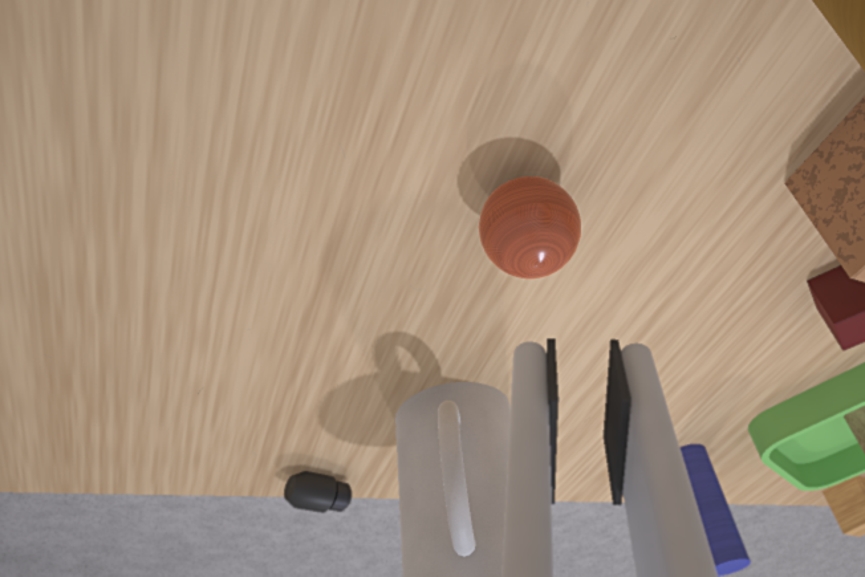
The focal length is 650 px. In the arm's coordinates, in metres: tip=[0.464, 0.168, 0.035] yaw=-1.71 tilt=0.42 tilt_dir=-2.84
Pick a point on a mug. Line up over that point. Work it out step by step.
Mug: at (426, 480)
Going straight down, the gripper lands at: (485, 43)
Gap right in the image ~ -0.045 m
Gap up in the image ~ -0.201 m
Image right, in the arm's axes = (cos(yaw), sin(yaw)) = (cos(-1.71), sin(-1.71)) = (-0.139, -0.990)
Image up, in the arm's axes = (-sin(yaw), cos(yaw)) = (0.990, -0.139)
Move = gap right * image right + gap up * image up = -0.045 * (-0.139, -0.990) + (-0.201) * (0.990, -0.139) = (-0.193, 0.072) m
New position = tip + move = (0.464, 0.168) + (-0.193, 0.072) = (0.271, 0.240) m
Length of the move = sqrt((-0.193)**2 + 0.072**2) = 0.206 m
Lined up before moving (within 0.02 m)? 0.206 >= 0.02, so no
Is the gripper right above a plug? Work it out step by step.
Plug: at (317, 492)
Going straight down, the gripper lands at: (485, 43)
Gap right in the image ~ -0.114 m
Gap up in the image ~ -0.266 m
Image right, in the arm's axes = (cos(yaw), sin(yaw)) = (cos(-1.71), sin(-1.71)) = (-0.139, -0.990)
Image up, in the arm's axes = (-sin(yaw), cos(yaw)) = (0.990, -0.139)
Move = gap right * image right + gap up * image up = -0.114 * (-0.139, -0.990) + (-0.266) * (0.990, -0.139) = (-0.247, 0.150) m
New position = tip + move = (0.464, 0.168) + (-0.247, 0.150) = (0.217, 0.318) m
Length of the move = sqrt((-0.247)**2 + 0.150**2) = 0.289 m
Lined up (within 0.02 m)? 0.289 >= 0.02, so no
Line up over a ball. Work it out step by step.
Ball: at (530, 227)
Going straight down, the gripper lands at: (485, 43)
Gap right in the image ~ 0.009 m
Gap up in the image ~ -0.053 m
Image right, in the arm's axes = (cos(yaw), sin(yaw)) = (cos(-1.71), sin(-1.71)) = (-0.139, -0.990)
Image up, in the arm's axes = (-sin(yaw), cos(yaw)) = (0.990, -0.139)
Move = gap right * image right + gap up * image up = 0.009 * (-0.139, -0.990) + (-0.053) * (0.990, -0.139) = (-0.054, -0.002) m
New position = tip + move = (0.464, 0.168) + (-0.054, -0.002) = (0.410, 0.166) m
Length of the move = sqrt((-0.054)**2 + (-0.002)**2) = 0.054 m
Lined up before moving (within 0.02 m)? 0.054 >= 0.02, so no
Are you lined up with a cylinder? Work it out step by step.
Cylinder: at (714, 512)
Going straight down, the gripper lands at: (485, 43)
Gap right in the image ~ 0.132 m
Gap up in the image ~ -0.319 m
Image right, in the arm's axes = (cos(yaw), sin(yaw)) = (cos(-1.71), sin(-1.71)) = (-0.139, -0.990)
Image up, in the arm's axes = (-sin(yaw), cos(yaw)) = (0.990, -0.139)
Move = gap right * image right + gap up * image up = 0.132 * (-0.139, -0.990) + (-0.319) * (0.990, -0.139) = (-0.334, -0.086) m
New position = tip + move = (0.464, 0.168) + (-0.334, -0.086) = (0.130, 0.082) m
Length of the move = sqrt((-0.334)**2 + (-0.086)**2) = 0.345 m
Lined up (within 0.02 m)? 0.345 >= 0.02, so no
